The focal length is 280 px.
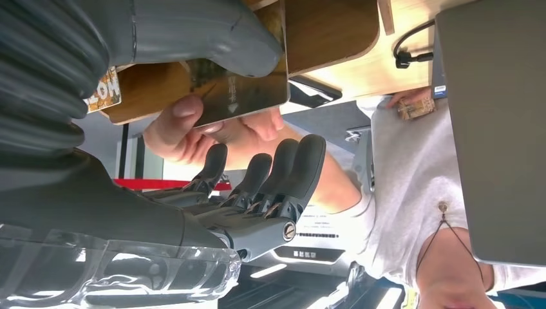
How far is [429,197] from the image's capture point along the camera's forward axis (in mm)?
552

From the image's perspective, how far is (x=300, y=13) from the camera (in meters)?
0.142

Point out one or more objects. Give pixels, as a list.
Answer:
- brown room key card [238, 86]
